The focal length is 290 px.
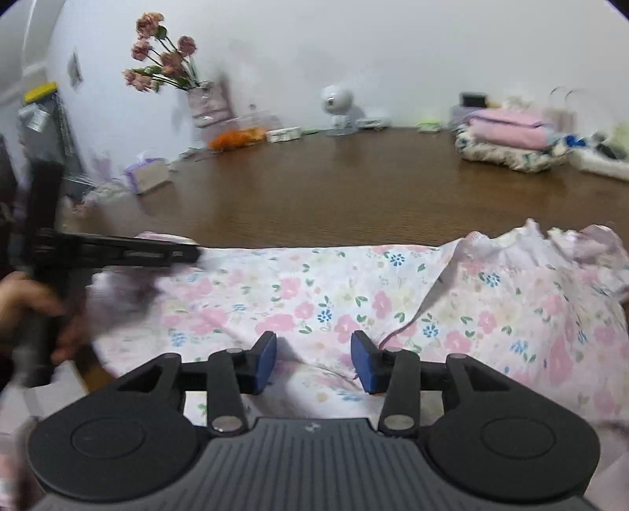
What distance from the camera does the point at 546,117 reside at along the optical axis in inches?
16.44

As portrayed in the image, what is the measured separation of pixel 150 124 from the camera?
3.912 feet

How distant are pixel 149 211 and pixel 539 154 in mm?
672

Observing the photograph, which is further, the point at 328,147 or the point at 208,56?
the point at 208,56

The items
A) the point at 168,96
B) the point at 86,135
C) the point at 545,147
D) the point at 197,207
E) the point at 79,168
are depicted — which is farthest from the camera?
the point at 79,168

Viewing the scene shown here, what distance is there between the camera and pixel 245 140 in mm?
786

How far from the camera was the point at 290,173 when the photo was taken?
0.47 meters

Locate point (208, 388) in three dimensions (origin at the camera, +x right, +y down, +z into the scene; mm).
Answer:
(-29, 31, 69)

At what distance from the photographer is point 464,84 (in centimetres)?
51.6

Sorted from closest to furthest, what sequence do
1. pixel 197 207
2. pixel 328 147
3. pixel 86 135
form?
pixel 197 207 < pixel 328 147 < pixel 86 135

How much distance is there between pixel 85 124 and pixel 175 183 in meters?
2.08

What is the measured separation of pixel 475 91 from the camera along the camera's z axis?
51.1 cm

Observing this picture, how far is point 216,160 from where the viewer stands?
717 mm

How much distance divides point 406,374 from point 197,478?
0.06 metres

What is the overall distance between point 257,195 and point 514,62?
0.63m

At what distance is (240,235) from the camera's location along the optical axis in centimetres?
31.6

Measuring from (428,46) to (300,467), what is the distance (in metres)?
0.77

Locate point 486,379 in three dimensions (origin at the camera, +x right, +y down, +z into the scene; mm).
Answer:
(49, 32, 71)

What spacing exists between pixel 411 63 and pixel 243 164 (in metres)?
0.47

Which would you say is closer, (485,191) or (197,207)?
(485,191)

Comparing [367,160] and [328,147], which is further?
[328,147]

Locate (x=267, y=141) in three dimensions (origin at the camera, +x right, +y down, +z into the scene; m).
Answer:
(-0.148, -0.386, 0.804)

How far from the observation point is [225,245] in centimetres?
30.0
